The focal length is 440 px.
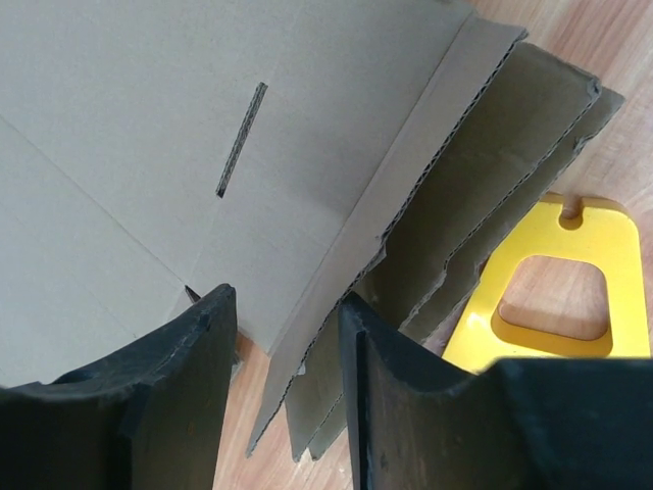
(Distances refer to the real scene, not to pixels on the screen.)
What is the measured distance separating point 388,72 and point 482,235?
0.236ft

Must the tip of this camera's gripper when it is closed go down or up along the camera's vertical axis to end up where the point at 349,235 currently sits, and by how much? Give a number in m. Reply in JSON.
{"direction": "up", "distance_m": 0.021}

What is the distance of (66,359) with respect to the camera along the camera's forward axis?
1.063ft

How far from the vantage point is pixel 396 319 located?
0.452 feet

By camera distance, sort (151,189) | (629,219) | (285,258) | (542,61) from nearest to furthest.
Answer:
1. (542,61)
2. (629,219)
3. (285,258)
4. (151,189)

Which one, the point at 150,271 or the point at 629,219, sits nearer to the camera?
the point at 629,219

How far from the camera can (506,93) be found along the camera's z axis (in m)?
0.121

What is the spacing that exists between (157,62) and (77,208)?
0.117 m

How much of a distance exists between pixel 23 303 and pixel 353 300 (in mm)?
324

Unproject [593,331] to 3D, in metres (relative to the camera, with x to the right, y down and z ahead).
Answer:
(0.094, 0.030, 0.159)

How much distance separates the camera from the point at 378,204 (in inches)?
5.59

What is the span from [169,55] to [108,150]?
0.072 meters

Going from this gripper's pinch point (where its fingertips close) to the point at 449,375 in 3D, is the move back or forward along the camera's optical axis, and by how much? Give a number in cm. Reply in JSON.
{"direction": "back", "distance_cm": 7.4}

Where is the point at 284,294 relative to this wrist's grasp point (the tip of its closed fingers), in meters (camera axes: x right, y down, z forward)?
(-0.007, 0.007, 0.064)

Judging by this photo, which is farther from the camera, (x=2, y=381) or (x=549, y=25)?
(x=2, y=381)

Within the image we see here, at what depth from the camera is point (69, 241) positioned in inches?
11.12

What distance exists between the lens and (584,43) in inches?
5.45

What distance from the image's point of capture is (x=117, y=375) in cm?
7.3

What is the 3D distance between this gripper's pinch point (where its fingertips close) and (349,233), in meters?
0.039

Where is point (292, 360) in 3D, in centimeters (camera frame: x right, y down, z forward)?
(-1.2, 4.1, 15.4)

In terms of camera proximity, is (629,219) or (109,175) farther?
(109,175)

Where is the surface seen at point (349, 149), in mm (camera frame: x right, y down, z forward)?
(9, -39, 178)

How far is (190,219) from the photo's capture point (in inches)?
8.99

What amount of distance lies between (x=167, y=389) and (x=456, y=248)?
0.086 metres

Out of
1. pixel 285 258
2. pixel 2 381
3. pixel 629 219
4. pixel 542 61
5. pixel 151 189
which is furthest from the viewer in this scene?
pixel 2 381

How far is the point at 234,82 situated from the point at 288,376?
0.130 meters

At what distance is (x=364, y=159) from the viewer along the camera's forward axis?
17.6cm
